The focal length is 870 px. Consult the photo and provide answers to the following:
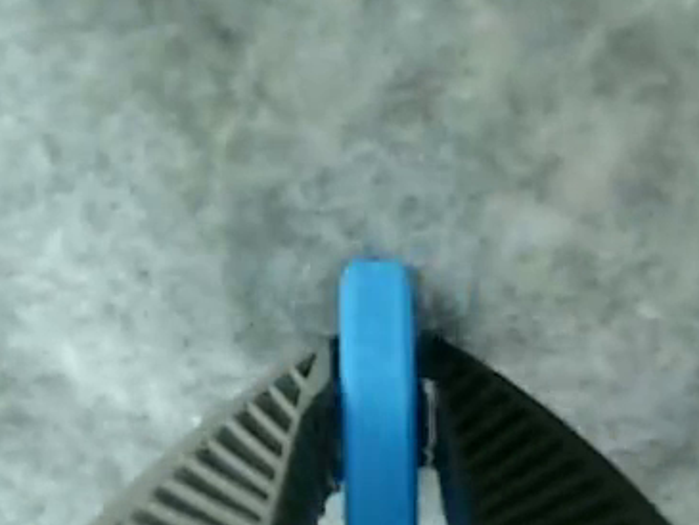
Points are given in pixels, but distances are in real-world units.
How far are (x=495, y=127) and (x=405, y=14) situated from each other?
17 mm

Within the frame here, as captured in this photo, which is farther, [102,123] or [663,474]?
[663,474]

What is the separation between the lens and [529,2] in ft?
0.300

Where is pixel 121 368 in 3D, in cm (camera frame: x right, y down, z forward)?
(-3.0, 1.4, 12.0)

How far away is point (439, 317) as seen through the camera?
11.8 cm

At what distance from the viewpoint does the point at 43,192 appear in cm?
10.4

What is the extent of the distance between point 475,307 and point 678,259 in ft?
0.090

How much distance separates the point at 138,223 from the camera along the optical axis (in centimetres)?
10.7

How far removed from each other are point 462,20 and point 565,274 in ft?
0.125

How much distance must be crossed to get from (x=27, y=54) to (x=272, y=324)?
4.3cm

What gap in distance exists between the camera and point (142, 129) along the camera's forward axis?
10.0cm

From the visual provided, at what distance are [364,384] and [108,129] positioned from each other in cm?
4.2

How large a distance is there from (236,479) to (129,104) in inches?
1.68

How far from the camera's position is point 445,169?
10.4cm

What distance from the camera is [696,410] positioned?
0.128 meters

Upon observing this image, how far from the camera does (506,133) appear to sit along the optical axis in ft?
0.331

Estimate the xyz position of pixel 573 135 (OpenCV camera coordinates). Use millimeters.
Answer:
(26, -15, 101)

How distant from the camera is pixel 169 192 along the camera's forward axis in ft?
0.343

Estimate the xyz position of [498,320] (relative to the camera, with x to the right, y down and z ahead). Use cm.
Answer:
(2.0, 0.8, 11.8)

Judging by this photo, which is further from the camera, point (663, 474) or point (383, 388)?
point (663, 474)
